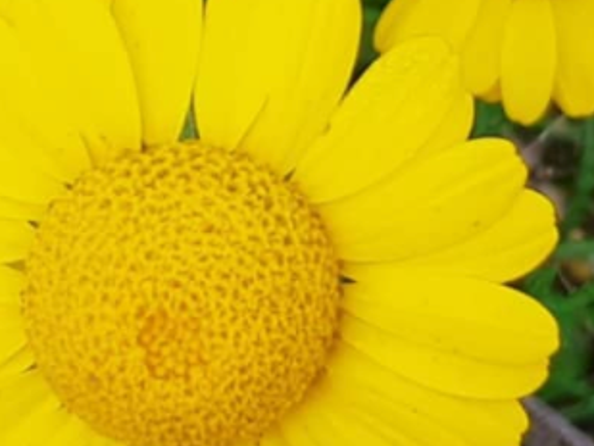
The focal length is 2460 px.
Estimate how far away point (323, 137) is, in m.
0.124
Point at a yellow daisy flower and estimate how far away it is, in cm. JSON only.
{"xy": [195, 279], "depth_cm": 12.1}
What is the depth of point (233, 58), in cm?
12.3
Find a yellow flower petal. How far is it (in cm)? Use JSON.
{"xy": [160, 29], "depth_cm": 12.4}
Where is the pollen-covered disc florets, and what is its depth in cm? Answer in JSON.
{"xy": [183, 297], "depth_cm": 12.1}
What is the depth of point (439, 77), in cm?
12.3
